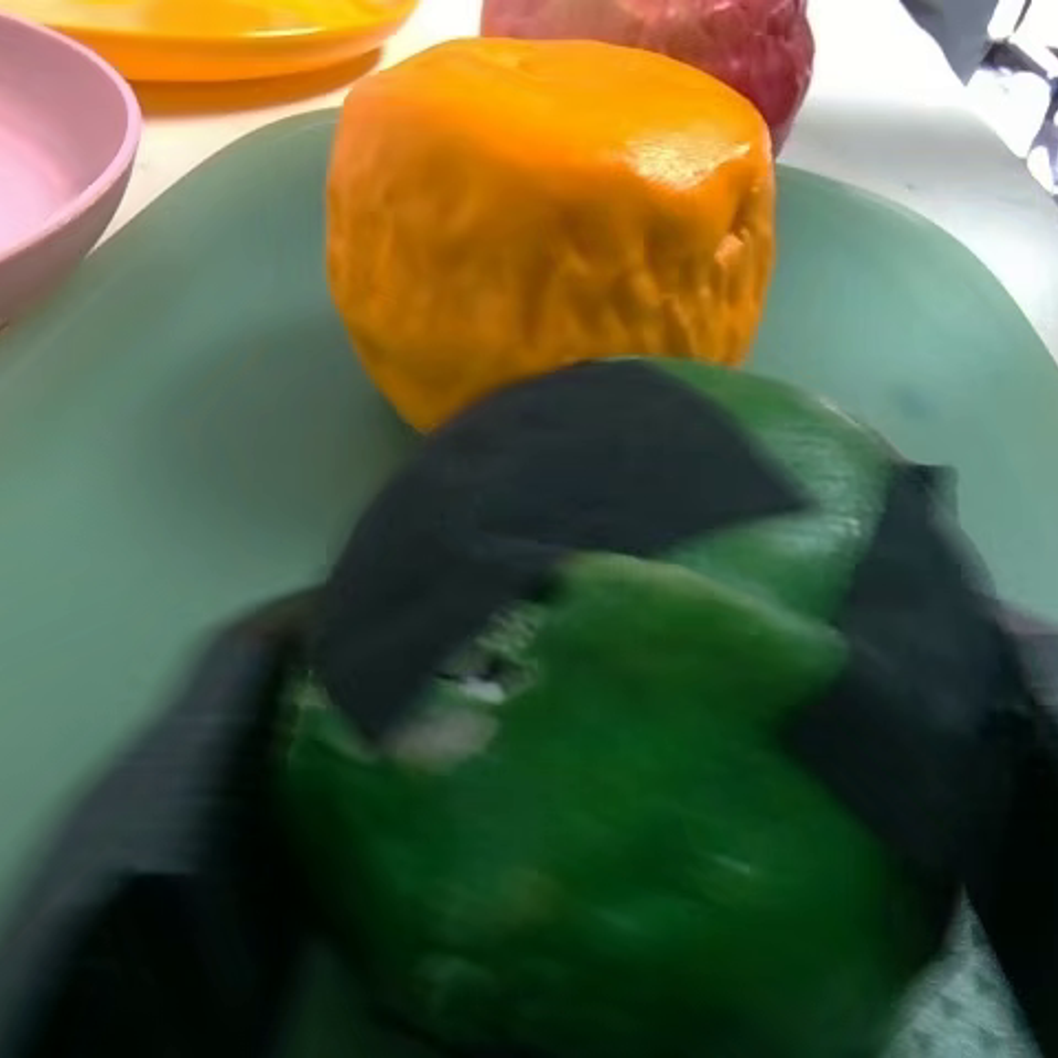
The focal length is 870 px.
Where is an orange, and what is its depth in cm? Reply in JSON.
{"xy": [549, 203], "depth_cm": 10.4}
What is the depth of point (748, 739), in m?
0.057
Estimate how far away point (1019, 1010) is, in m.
0.068
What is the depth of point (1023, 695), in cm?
7.0
